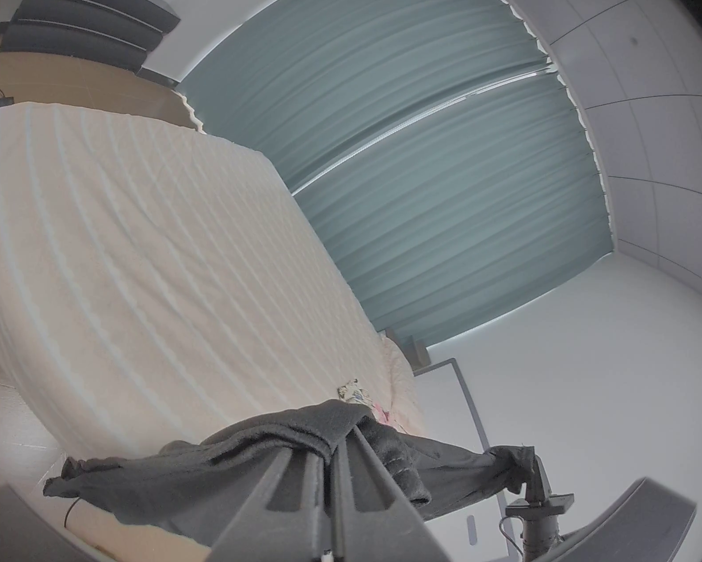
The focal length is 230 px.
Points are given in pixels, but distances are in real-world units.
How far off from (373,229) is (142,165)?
5.074 ft

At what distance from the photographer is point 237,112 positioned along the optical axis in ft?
4.998

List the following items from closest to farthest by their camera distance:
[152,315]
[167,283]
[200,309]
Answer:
[152,315]
[167,283]
[200,309]

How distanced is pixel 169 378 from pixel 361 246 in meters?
1.660

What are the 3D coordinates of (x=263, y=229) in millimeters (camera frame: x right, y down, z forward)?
(-342, -210, 864)

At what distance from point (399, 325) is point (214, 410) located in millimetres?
1878

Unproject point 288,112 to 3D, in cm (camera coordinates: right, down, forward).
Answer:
(-44.9, -131.3, 152.2)

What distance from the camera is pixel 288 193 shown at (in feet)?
4.533

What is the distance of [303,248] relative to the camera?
3.841 feet

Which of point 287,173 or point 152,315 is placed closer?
point 152,315

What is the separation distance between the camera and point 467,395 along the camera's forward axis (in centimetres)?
139.0

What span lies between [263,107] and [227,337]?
188.9 centimetres

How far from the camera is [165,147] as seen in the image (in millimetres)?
510

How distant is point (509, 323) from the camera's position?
1.782 meters

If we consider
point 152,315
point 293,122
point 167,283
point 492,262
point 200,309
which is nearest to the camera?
point 152,315

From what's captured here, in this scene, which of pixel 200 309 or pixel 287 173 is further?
pixel 287 173

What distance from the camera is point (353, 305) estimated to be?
147.3 centimetres

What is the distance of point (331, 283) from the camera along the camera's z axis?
1304 millimetres

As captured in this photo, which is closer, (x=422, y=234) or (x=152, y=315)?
(x=152, y=315)

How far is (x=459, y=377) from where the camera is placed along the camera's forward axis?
1.570 metres

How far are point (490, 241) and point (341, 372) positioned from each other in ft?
5.302

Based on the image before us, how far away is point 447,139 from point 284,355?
1800mm

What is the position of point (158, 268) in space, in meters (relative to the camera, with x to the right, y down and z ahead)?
(-0.379, -0.034, 0.365)
